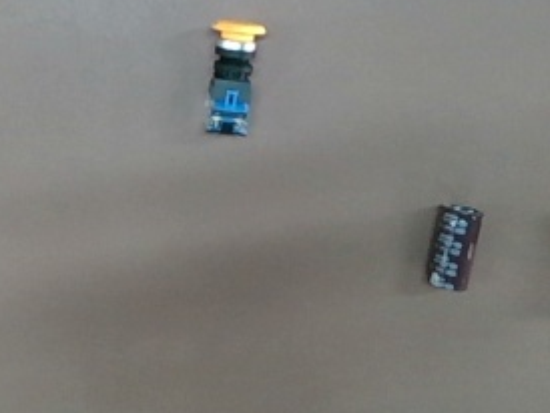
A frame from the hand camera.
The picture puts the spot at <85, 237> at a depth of 0.596m.
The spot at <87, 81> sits 0.570m from the camera.
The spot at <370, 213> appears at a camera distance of 0.622m.
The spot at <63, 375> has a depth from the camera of 0.619m.
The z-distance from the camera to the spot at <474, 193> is 0.629m.
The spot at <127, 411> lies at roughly 0.632m from the camera.
